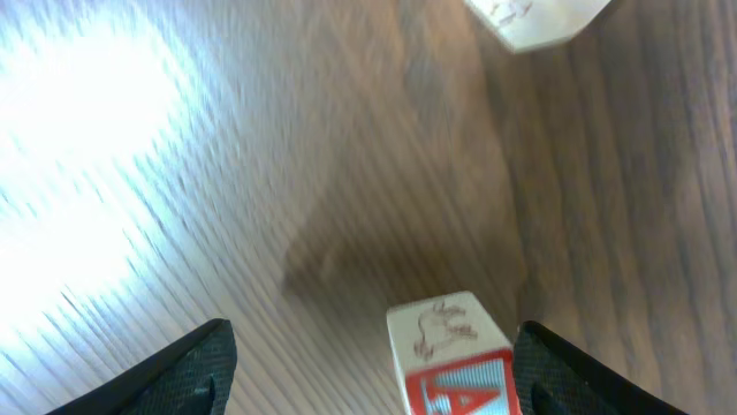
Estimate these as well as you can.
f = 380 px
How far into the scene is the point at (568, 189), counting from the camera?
11.8 centimeters
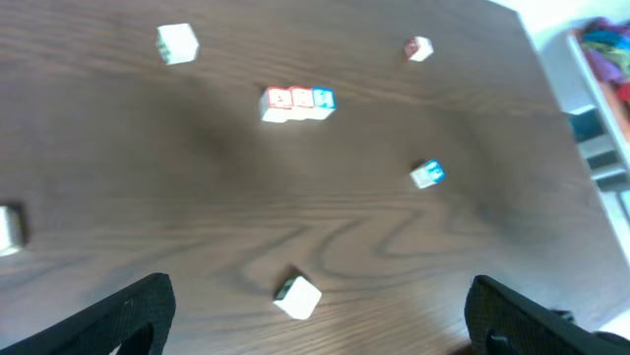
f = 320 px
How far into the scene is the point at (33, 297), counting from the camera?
24.9 centimeters
